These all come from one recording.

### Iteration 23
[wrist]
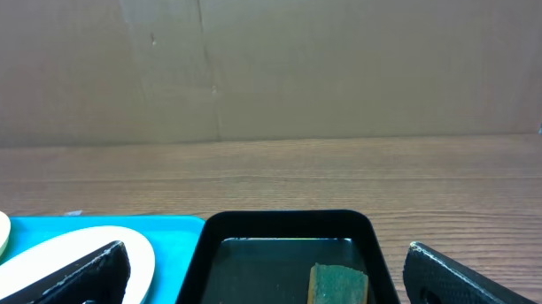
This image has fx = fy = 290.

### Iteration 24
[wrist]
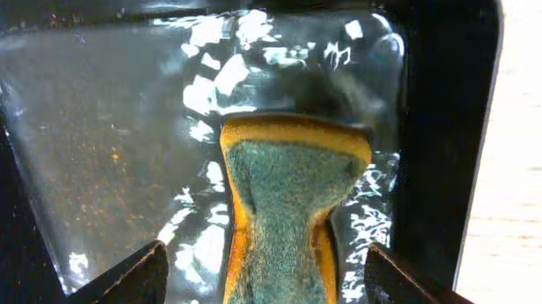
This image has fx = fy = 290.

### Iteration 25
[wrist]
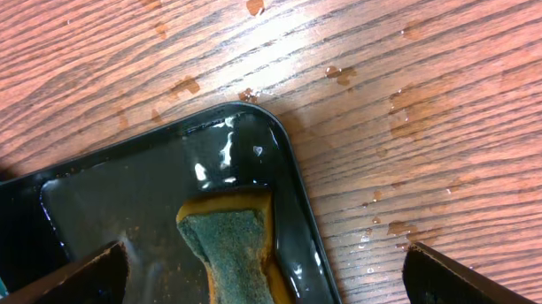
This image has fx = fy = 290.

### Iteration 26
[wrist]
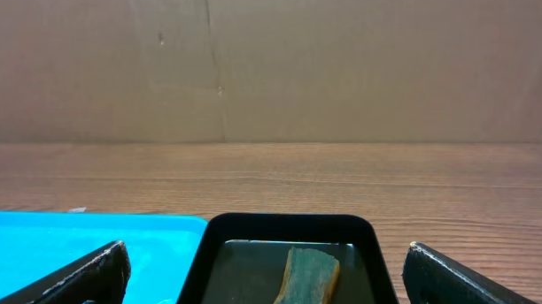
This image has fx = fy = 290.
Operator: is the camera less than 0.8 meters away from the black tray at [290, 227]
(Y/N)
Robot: Y
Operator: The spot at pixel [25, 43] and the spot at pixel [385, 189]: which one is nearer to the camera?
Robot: the spot at pixel [385, 189]
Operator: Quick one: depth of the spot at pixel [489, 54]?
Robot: 0.532 meters
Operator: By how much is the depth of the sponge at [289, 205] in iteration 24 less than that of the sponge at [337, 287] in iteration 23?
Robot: 0.158 meters
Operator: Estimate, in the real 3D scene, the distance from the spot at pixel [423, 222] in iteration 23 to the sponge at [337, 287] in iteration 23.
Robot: 0.179 meters
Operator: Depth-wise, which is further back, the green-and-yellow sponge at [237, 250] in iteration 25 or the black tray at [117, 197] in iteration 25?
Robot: the black tray
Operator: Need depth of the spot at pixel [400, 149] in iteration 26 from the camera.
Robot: 0.591 meters
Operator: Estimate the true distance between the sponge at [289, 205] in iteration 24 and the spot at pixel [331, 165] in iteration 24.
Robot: 0.021 meters
